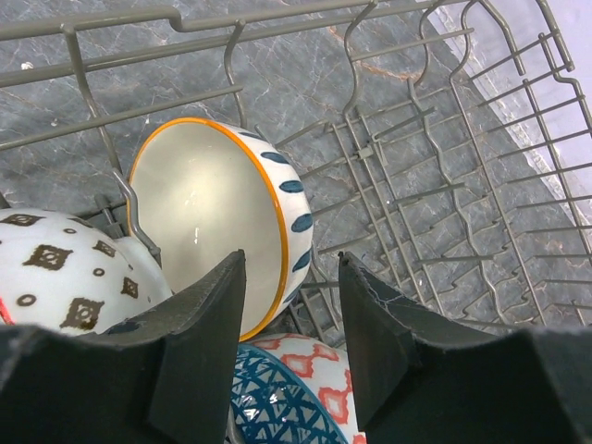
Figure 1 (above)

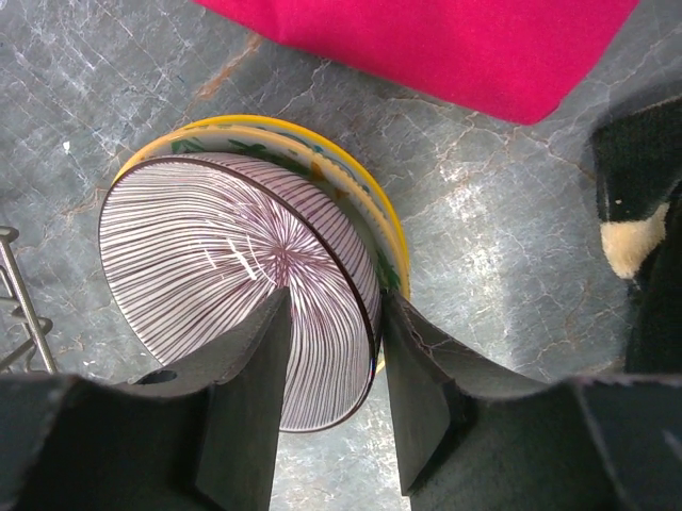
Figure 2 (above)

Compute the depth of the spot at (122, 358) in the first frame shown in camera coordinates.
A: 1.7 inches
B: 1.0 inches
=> A
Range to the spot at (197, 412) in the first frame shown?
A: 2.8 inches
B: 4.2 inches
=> A
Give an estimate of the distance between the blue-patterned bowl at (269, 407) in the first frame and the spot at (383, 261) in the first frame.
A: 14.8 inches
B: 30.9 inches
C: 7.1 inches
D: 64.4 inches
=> C
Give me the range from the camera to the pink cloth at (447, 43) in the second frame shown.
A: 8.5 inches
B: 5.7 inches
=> B
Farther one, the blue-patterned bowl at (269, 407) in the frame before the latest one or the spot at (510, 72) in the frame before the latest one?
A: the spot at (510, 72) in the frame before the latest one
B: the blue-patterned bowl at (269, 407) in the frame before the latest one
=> A
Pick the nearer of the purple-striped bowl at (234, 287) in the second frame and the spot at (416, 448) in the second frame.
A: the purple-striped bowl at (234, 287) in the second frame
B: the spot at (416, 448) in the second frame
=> B
